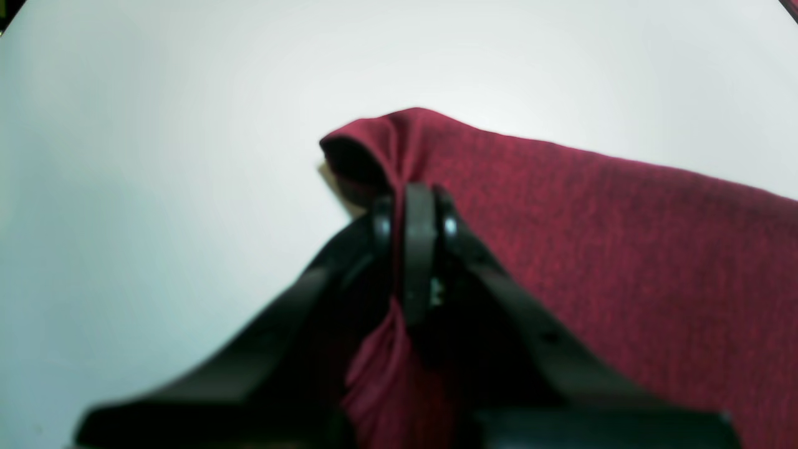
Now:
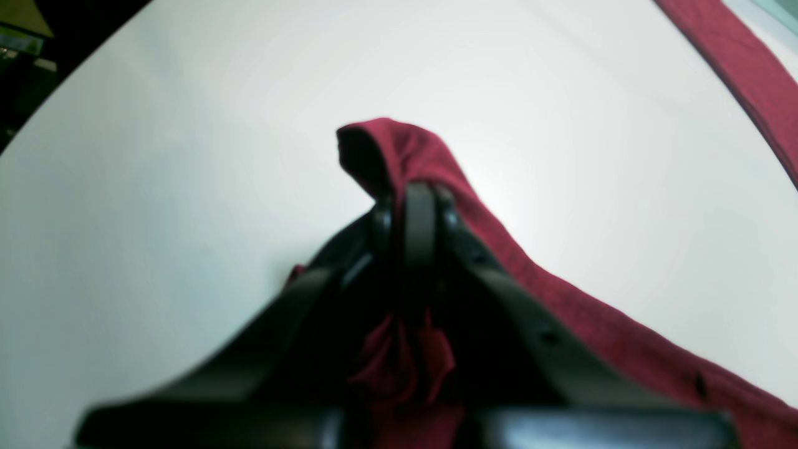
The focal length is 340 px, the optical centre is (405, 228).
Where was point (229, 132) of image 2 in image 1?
[83, 221]
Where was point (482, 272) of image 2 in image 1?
on the gripper
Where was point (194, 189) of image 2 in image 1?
[27, 332]
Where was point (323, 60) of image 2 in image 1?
[237, 68]
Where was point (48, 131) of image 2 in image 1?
out of view
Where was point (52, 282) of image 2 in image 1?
out of view
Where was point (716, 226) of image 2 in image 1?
out of view
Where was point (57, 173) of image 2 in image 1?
out of view
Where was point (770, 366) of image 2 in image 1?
out of view
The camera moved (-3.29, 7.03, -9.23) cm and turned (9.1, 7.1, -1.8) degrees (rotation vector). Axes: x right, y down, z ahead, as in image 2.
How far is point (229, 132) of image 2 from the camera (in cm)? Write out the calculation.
Same point in image 1: (83, 221)
Lens distortion: small
Corrected for the turn = (83, 221) rotated by (-9.1, -7.1, 1.8) degrees = (-12, 266)
Disparity in x = -12 − 229 = -241 px
Pixels from centre = -12 − 405 = -417 px
Depth = (focal length × move right − pixels from centre × move ahead) / disparity = (340 × (-3.29) − (-417) × (-9.23)) / (-241) = (-1118.6 − 3848.91) / (-241) = -4967.51 / (-241) = 20.6 cm
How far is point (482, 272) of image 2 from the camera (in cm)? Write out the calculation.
Same point in image 1: it moves with the camera, so can't triangulate
Depth ≈ 8.3 cm
